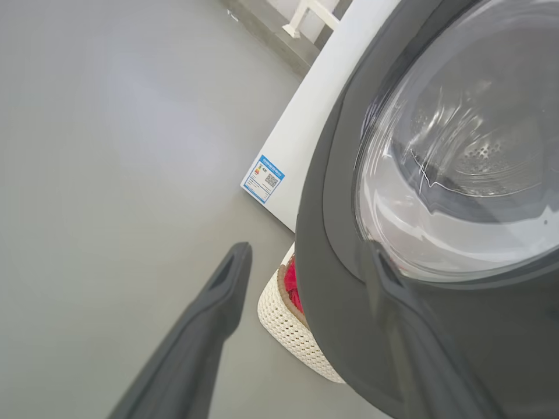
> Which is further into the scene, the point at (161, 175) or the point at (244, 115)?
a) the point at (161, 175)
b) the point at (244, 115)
b) the point at (244, 115)
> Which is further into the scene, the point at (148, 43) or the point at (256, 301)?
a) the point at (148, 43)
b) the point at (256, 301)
a) the point at (148, 43)
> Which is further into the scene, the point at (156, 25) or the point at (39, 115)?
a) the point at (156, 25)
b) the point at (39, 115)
a) the point at (156, 25)
